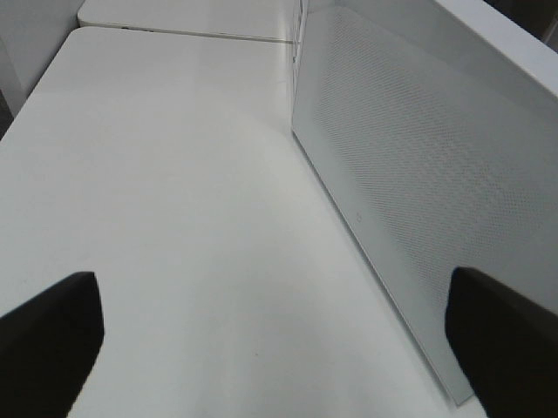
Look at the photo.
checking depth order, the spot at pixel [535, 232] or the spot at pixel [107, 245] nearer the camera? Reply in plain English. Answer: The spot at pixel [535, 232] is closer.
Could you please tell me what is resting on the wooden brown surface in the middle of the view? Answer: The surface is white, not wooden brown.
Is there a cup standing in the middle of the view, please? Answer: No, there isn't.
What is the depth separation between the perforated door panel at [419, 173] and the spot at pixel [239, 91], the farther of the two? Reply in plain English. Answer: That's about 0.267 m.
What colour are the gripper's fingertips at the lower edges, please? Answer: Black.
